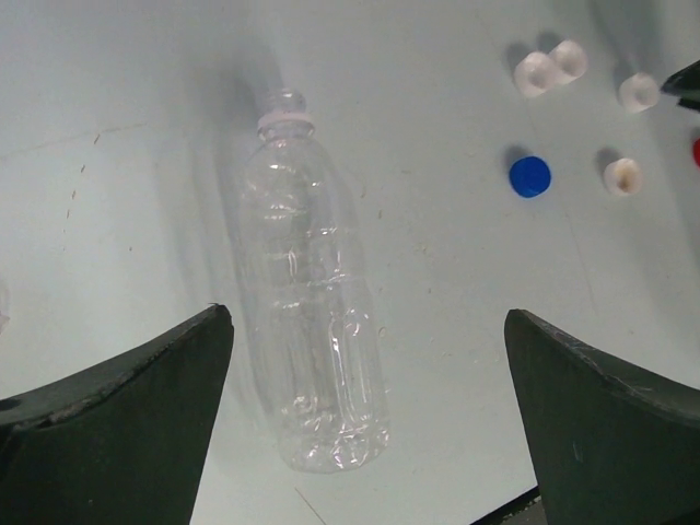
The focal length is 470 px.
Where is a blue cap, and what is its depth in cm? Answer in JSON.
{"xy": [528, 174], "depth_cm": 35.3}
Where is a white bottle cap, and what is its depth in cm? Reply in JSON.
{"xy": [535, 71], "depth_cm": 36.9}
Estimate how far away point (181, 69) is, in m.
0.29
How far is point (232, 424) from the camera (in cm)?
27.6
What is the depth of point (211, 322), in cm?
14.1
